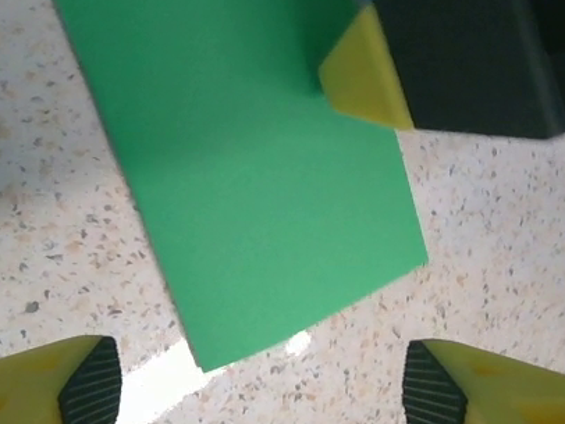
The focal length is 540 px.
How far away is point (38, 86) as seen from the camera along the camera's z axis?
152 mm

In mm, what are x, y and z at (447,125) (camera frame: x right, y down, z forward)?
(42, -22, 140)

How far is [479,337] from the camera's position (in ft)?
0.840

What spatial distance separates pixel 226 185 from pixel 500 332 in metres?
0.158

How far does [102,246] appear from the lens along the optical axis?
16.6 cm

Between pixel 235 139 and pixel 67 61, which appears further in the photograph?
pixel 235 139

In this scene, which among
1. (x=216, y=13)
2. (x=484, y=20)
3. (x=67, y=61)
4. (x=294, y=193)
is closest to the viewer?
(x=484, y=20)

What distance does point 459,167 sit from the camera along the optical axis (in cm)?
24.3

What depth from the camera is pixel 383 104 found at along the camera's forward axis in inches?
5.80

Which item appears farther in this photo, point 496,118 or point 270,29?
point 270,29

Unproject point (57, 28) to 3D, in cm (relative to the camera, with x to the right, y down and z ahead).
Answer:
(-6.7, -5.5, 15.4)

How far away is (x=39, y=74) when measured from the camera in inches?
6.00

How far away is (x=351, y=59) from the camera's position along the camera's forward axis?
0.501 ft

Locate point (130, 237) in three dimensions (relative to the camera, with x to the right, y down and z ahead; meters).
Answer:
(-0.048, 0.008, 0.170)

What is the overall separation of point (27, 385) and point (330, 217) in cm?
14.9

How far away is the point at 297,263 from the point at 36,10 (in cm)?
12.1

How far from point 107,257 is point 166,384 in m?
0.047

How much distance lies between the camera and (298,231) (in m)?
0.202

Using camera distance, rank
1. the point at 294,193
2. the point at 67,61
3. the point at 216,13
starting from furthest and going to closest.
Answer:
the point at 294,193, the point at 216,13, the point at 67,61

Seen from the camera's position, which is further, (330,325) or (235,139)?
(330,325)

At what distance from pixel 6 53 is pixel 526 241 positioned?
9.42 inches

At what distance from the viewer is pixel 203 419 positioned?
18.8 centimetres

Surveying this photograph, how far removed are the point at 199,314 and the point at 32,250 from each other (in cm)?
5.7
